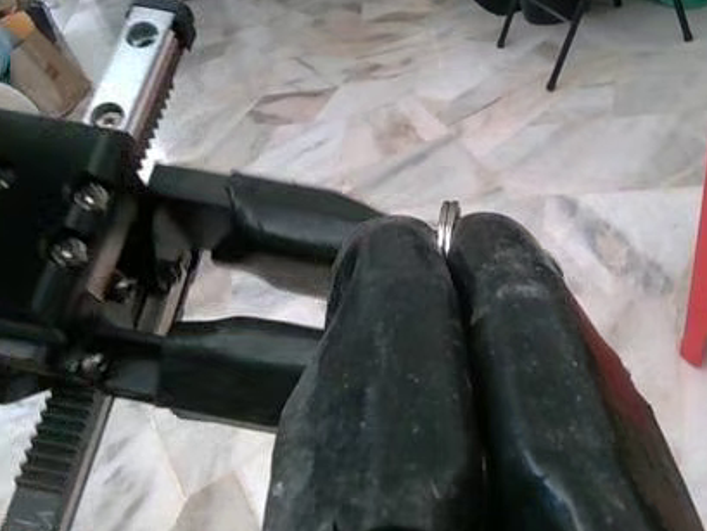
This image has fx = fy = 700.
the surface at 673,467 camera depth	0.061 meters
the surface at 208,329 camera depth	0.132 meters
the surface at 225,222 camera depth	0.148 meters
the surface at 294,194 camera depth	0.147 meters
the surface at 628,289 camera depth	1.276 meters
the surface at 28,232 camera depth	0.118 meters
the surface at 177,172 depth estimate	0.147 meters
